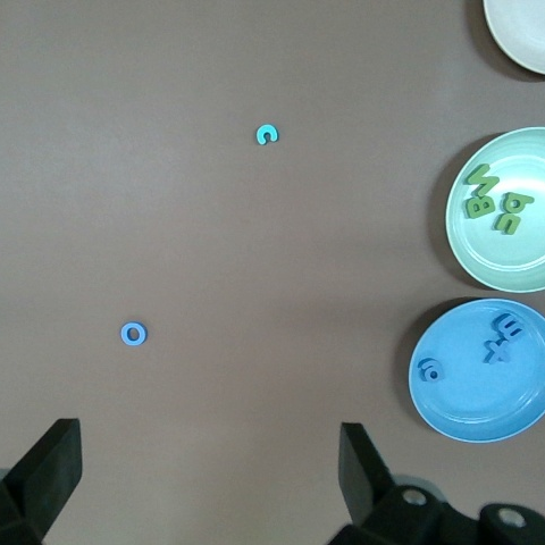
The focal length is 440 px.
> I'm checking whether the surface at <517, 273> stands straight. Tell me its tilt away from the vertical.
63°
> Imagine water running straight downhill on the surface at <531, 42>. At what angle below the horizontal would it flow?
10°
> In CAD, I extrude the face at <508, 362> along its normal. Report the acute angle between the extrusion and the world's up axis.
5°
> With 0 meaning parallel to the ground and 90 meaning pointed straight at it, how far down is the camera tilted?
80°
